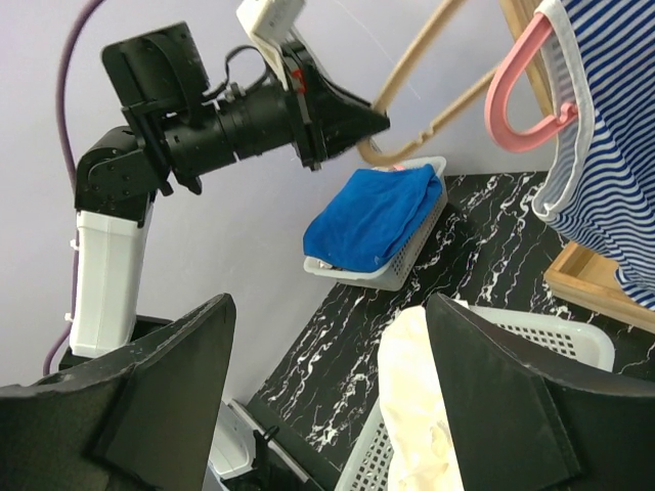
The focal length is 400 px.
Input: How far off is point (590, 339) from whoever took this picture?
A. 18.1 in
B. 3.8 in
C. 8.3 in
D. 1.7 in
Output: A. 18.1 in
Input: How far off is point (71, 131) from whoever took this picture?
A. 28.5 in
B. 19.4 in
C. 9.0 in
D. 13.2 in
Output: A. 28.5 in
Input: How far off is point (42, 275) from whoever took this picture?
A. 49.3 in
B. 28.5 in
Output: B. 28.5 in
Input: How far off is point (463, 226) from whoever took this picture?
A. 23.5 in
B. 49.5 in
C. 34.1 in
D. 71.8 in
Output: C. 34.1 in
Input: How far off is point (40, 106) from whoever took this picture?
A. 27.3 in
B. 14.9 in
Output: A. 27.3 in
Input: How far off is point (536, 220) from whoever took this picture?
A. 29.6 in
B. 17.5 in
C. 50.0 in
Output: A. 29.6 in
